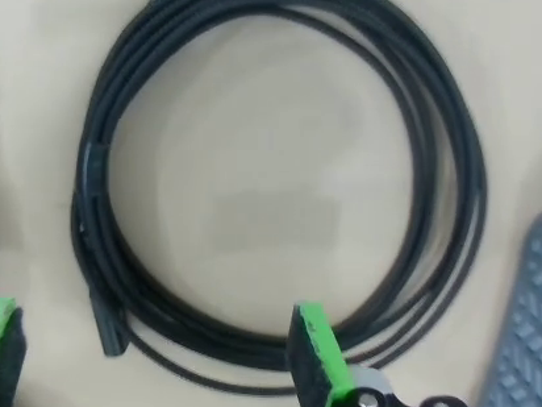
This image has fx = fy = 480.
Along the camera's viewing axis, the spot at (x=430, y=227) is 21.3 cm out.
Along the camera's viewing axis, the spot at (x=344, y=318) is 22.1 cm out.
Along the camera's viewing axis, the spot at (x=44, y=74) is 16.6 cm out.
